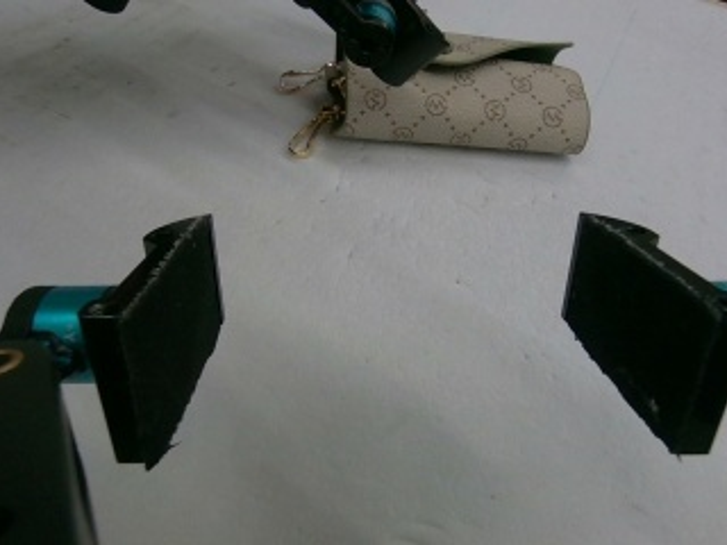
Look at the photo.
> So how far away from us is the pouch near x=469, y=103 in this picture?
The depth is 196mm.
> camera distance: the surface at x=648, y=434 less than the surface at x=37, y=42? (yes/no)
Yes
> between the surface at x=162, y=514 and the surface at x=76, y=191 which is further from camera
The surface at x=76, y=191 is the more distant one.
> If I'm looking through this camera, how far away is the surface at x=201, y=210?
I'd estimate 174mm.
> Given 80mm, is the surface at x=596, y=398 nearer the camera than that? (yes/no)
No
> What's the z-distance of the surface at x=455, y=414 from the camera?
Its depth is about 138mm.
